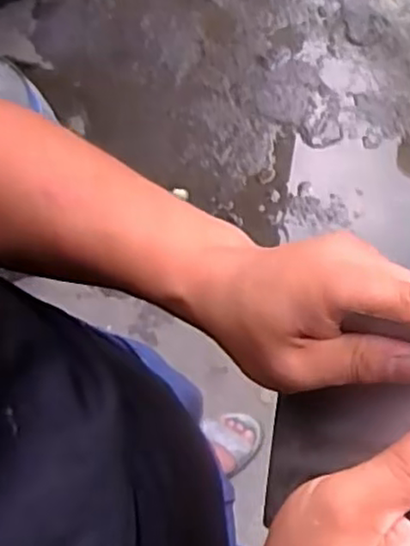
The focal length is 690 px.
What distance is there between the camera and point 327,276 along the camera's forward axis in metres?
0.289

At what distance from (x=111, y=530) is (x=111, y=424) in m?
0.049

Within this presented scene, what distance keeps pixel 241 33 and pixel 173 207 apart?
1466 millimetres

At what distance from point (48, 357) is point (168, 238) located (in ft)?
0.270

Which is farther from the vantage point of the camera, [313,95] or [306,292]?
[313,95]

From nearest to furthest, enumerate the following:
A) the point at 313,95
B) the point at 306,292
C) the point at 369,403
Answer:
the point at 306,292
the point at 369,403
the point at 313,95

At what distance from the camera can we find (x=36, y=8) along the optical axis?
1.826 m

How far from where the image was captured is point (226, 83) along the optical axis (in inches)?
65.87

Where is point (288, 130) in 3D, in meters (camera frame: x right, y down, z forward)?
(0.204, -0.348, 1.644)

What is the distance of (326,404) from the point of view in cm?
32.9

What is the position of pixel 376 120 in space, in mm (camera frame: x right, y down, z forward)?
(413, -368, 1603)

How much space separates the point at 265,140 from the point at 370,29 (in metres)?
0.389

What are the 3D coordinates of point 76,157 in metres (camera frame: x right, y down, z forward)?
(-0.069, -0.064, 0.384)

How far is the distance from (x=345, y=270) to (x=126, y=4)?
1.675 meters

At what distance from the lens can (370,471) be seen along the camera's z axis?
0.272 m

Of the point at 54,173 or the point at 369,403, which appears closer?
the point at 369,403

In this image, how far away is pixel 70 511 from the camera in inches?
12.28

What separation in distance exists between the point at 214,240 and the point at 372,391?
0.353 ft

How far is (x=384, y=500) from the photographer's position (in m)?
0.266

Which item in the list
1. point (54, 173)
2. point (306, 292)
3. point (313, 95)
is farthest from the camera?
point (313, 95)

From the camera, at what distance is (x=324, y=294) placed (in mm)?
283

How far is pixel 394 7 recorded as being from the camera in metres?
1.667
